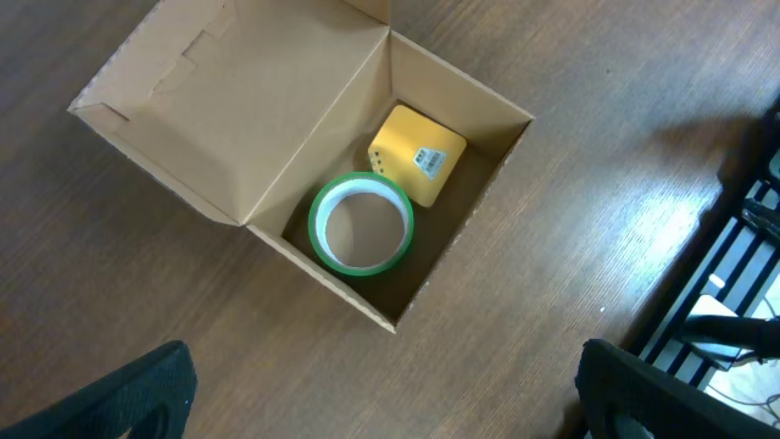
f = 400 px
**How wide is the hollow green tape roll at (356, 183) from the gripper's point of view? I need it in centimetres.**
8.9

